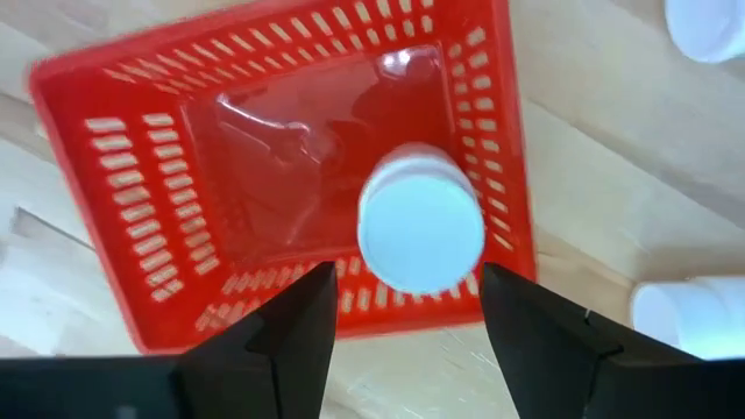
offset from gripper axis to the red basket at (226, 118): 0.08 meters left, 0.04 meters up
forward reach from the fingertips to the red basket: 0.08 meters
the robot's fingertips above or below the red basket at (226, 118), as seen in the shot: below
